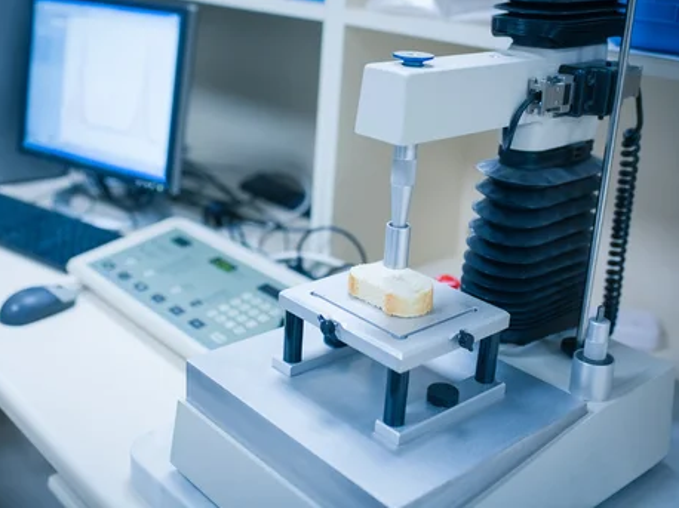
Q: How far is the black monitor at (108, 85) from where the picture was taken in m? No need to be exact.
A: 2.2 meters
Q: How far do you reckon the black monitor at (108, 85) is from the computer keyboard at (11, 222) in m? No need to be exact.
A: 0.3 meters
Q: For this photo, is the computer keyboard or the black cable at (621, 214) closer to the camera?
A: the black cable
